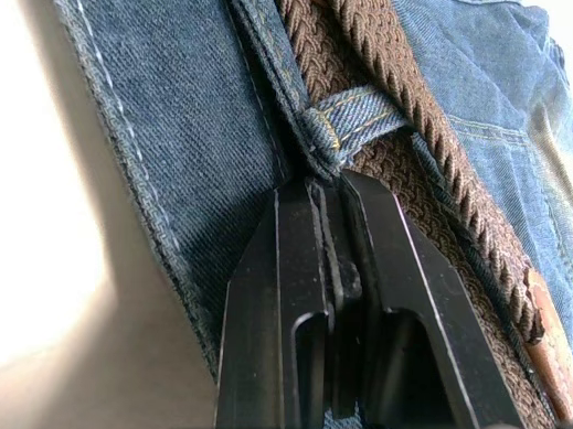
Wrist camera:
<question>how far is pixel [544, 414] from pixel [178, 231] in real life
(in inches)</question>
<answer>~3.5 in.</answer>
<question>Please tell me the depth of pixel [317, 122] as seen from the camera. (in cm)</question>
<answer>~8.6 cm.</answer>
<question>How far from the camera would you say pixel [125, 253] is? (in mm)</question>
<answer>~82 mm.</answer>
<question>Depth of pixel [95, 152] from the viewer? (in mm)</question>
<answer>~84 mm.</answer>
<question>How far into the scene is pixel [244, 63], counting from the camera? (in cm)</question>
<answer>~10.0 cm.</answer>
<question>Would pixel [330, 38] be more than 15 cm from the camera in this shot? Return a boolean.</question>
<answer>False</answer>
